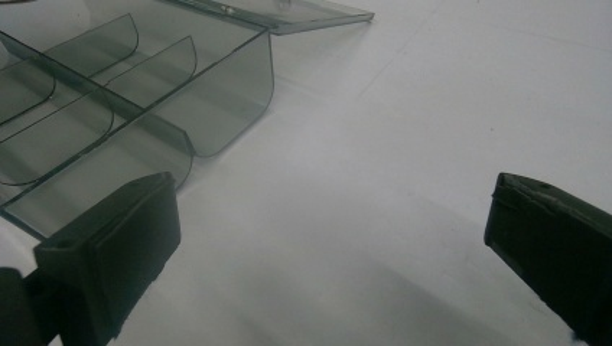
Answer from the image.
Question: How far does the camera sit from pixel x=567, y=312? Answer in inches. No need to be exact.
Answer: 3 in.

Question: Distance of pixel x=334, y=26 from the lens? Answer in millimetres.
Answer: I'd say 239 mm.

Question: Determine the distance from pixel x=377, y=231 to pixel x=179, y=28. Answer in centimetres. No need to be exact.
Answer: That's roughly 16 cm.

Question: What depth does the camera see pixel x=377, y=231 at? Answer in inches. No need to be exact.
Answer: Its depth is about 5 in.

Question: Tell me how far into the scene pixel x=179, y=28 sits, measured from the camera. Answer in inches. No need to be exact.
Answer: It's roughly 7 in from the lens.

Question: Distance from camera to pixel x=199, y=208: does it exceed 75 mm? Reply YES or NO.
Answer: YES

